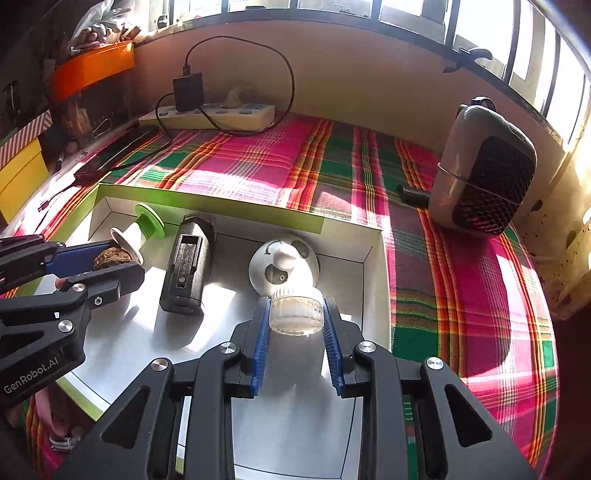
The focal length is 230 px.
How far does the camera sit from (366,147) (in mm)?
309

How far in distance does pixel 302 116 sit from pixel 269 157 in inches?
7.31

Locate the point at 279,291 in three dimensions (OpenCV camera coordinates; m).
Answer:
(-0.008, 0.022, 0.115)

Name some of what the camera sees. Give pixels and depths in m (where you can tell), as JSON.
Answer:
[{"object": "power strip", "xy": [210, 116], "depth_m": 0.292}, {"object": "grey mesh-fronted heater", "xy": [484, 174]}, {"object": "walnut", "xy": [110, 257], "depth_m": 0.107}, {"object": "pink-green plaid cloth", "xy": [462, 277], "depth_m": 0.161}, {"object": "small clear jar", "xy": [296, 312]}]

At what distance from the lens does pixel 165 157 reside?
243mm

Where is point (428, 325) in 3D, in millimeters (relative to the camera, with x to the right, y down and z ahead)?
(94, 54, 131)

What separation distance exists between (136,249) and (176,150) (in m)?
0.200

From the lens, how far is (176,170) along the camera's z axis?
22.1 centimetres

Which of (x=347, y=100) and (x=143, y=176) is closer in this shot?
(x=143, y=176)

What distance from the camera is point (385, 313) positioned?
0.331ft

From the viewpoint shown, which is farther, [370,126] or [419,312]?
[370,126]

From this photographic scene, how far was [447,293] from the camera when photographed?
14.9 cm

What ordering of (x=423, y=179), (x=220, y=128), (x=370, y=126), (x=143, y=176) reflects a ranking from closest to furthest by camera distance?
(x=143, y=176) → (x=423, y=179) → (x=220, y=128) → (x=370, y=126)

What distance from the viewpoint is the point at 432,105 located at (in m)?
0.292

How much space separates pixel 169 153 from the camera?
0.823ft

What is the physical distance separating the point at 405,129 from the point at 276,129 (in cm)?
24.3

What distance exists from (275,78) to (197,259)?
1.257 ft

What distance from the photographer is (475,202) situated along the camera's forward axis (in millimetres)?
156
